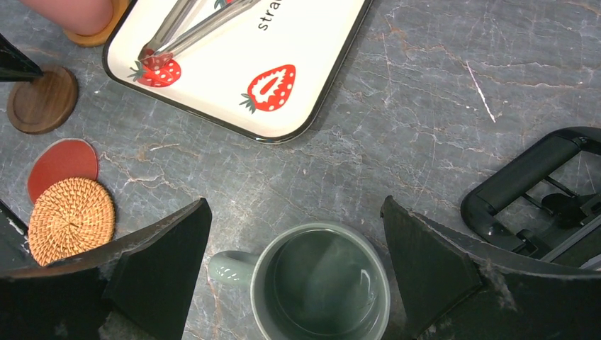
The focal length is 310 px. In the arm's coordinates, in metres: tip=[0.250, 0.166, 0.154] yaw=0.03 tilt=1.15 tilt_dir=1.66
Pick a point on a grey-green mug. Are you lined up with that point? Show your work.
Grey-green mug: at (316, 278)
Going straight down, the gripper lands at: (308, 218)
Error right in the picture ≈ -0.002 m
Error up in the picture ≈ -0.045 m
Picture right, in the arm's axes = (cos(yaw), sin(yaw)) = (cos(0.03), sin(0.03)) = (1.000, 0.030)
Picture up, in the arm's axes = (-sin(yaw), cos(yaw)) = (-0.030, 1.000)
Move = error right × picture right + error up × picture up = -0.002 × (1.000, 0.030) + (-0.045) × (-0.030, 1.000) = (-0.001, -0.045) m
Goal = tip + move = (0.250, 0.166) + (-0.001, -0.045) = (0.249, 0.121) m
Distance to move = √((-0.001)² + (-0.045)²) = 0.045 m
Lined up (within 0.02 m)? 0.045 ≥ 0.02, so no
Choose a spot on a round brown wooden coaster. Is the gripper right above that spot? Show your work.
Round brown wooden coaster: at (42, 99)
Going straight down, the gripper lands at: (308, 218)
Error right in the picture ≈ -0.324 m
Error up in the picture ≈ 0.153 m
Picture right, in the arm's axes = (cos(yaw), sin(yaw)) = (cos(0.03), sin(0.03)) = (1.000, 0.030)
Picture up, in the arm's axes = (-sin(yaw), cos(yaw)) = (-0.030, 1.000)
Move = error right × picture right + error up × picture up = -0.324 × (1.000, 0.030) + 0.153 × (-0.030, 1.000) = (-0.329, 0.143) m
Goal = tip + move = (0.250, 0.166) + (-0.329, 0.143) = (-0.079, 0.309) m
Distance to move = √((-0.329)² + 0.143²) = 0.359 m
Lined up (within 0.02 m)? 0.359 ≥ 0.02, so no
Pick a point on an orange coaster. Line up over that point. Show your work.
Orange coaster: at (71, 222)
Going straight down, the gripper lands at: (308, 218)
Error right in the picture ≈ -0.257 m
Error up in the picture ≈ 0.007 m
Picture right, in the arm's axes = (cos(yaw), sin(yaw)) = (cos(0.03), sin(0.03)) = (1.000, 0.030)
Picture up, in the arm's axes = (-sin(yaw), cos(yaw)) = (-0.030, 1.000)
Move = error right × picture right + error up × picture up = -0.257 × (1.000, 0.030) + 0.007 × (-0.030, 1.000) = (-0.257, -0.001) m
Goal = tip + move = (0.250, 0.166) + (-0.257, -0.001) = (-0.007, 0.165) m
Distance to move = √((-0.257)² + (-0.001)²) = 0.257 m
Lined up before moving (within 0.02 m)? 0.257 ≥ 0.02, so no
